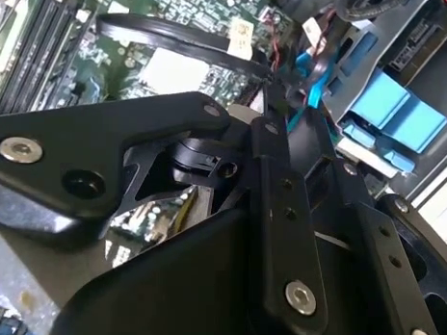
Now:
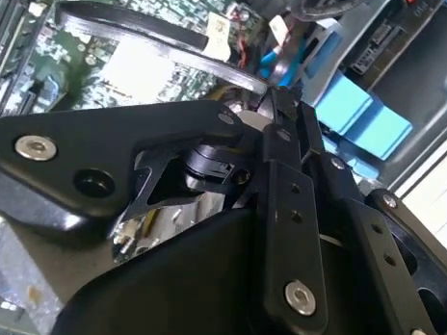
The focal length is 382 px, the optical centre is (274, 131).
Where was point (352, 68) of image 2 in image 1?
[390, 66]
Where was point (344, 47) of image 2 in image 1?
[382, 46]
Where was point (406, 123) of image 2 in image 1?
[441, 117]
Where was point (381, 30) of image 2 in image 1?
[418, 29]
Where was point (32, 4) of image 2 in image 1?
[79, 11]
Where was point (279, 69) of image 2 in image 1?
[319, 68]
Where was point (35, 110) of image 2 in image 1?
hidden
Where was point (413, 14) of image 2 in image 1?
out of view
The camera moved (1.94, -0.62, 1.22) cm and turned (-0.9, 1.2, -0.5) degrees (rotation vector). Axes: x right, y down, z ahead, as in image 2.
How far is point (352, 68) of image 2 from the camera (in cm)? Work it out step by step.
Same point in image 1: (390, 66)
Lens distortion: small
Without the rotation = (390, 66) rotated by (0.9, -1.2, 0.5) degrees = (382, 61)
Shift in x = 382 − 352 = 30 px
Pixels from centre = 382 − 274 = 108 px
Depth = (focal length × move right − pixels from centre × move ahead) ÷ shift = (382 × 1.94 − 108 × 1.22) ÷ 30 = (741.08 − 131.76) ÷ 30 = 609.32 ÷ 30 = 20.3 cm
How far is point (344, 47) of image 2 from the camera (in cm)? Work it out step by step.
Same point in image 1: (382, 46)
Lens distortion: small
Without the rotation = (382, 46) rotated by (0.9, -1.2, 0.5) degrees = (375, 41)
Shift in x = 375 − 344 = 31 px
Pixels from centre = 375 − 274 = 101 px
Depth = (focal length × move right − pixels from centre × move ahead) ÷ shift = (382 × 1.94 − 101 × 1.22) ÷ 31 = (741.08 − 123.22) ÷ 31 = 617.86 ÷ 31 = 19.9 cm
